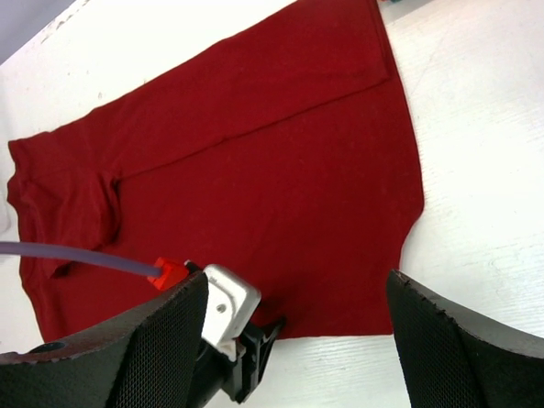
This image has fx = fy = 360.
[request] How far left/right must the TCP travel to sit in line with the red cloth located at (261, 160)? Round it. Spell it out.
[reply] Left four centimetres
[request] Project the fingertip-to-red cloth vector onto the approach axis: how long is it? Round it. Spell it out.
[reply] Twenty-four centimetres
